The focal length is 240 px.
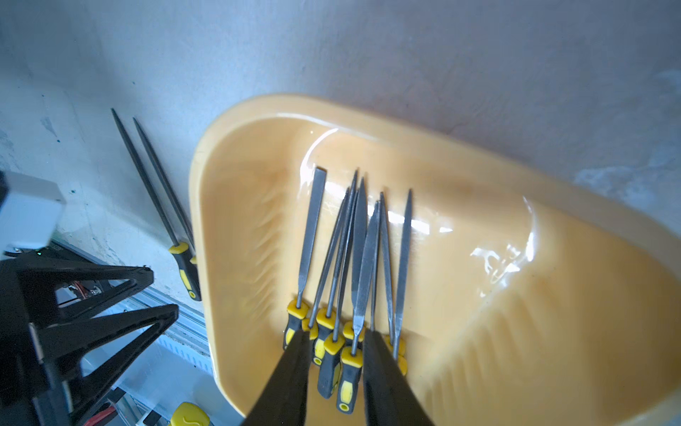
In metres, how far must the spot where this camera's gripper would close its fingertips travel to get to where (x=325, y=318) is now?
0.10

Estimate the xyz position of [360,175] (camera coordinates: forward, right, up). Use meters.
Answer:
(0.134, 0.013, 0.019)

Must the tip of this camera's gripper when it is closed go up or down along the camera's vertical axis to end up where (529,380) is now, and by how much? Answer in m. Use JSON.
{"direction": "down", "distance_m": 0.023}

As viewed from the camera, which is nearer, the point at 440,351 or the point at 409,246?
the point at 409,246

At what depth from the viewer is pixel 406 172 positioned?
125 millimetres

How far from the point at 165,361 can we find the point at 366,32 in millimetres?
528

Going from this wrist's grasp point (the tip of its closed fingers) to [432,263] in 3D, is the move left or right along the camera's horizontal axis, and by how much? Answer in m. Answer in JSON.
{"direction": "right", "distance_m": 0.057}

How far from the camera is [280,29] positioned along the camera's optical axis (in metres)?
0.12

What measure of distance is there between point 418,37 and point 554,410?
0.15 m

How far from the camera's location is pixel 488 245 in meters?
0.13

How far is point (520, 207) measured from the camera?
0.373ft

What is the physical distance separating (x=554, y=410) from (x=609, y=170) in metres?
0.10

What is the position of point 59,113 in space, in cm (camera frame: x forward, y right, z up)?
(21.2, -24.7, 8.1)

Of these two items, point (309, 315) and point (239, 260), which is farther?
point (309, 315)

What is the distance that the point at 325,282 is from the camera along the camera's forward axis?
0.565 ft

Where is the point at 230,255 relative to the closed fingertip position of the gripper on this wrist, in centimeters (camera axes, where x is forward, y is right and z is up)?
(3.1, -5.6, 2.9)

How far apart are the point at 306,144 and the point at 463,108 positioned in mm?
79

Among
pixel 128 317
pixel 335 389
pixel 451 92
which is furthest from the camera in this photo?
pixel 335 389

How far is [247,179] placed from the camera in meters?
0.11

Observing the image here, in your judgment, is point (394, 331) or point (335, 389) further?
point (335, 389)

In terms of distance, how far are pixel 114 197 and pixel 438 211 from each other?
0.993ft

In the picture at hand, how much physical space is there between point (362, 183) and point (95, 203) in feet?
1.00

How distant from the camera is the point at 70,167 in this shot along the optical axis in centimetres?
24.6

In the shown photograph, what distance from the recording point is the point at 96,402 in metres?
0.15

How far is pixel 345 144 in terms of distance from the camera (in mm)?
129

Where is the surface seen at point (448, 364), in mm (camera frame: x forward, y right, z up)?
(169, 79, -101)

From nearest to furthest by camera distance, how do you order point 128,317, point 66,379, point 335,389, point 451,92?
point 451,92 < point 66,379 < point 128,317 < point 335,389
